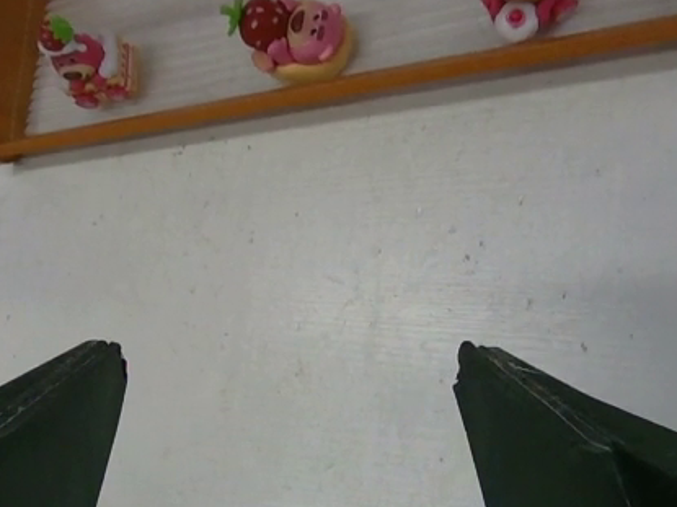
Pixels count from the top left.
From the lens, the point at x=118, y=201 is about 44.1 centimeters away.
In terms of distance to the camera, between the point at x=542, y=196 and the point at x=132, y=204 the larger belongs to the point at x=132, y=204.
Relative to the camera, the point at x=0, y=364 sits at a depth of 44.3 centimeters.
A string stretched from the point at x=118, y=201 to the point at x=232, y=255 would measure 10.7 centimeters.
The nearer to the camera, of the point at x=219, y=382 and the point at x=623, y=211, is the point at x=623, y=211.
Seen from the camera, the point at x=232, y=255 lies at a depth of 39.6 centimeters.
